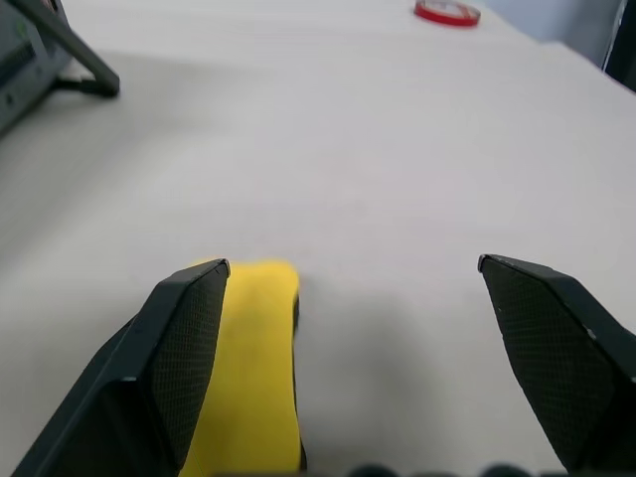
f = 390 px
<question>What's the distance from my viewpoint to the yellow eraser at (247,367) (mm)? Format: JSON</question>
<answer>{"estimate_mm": 110}</answer>
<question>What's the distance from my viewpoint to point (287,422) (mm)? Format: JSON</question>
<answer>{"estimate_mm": 101}</answer>
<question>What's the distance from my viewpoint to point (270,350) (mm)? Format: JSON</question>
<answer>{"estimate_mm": 114}</answer>
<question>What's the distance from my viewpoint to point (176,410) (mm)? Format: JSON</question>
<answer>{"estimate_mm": 67}</answer>
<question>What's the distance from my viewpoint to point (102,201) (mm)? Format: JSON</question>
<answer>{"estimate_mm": 164}</answer>
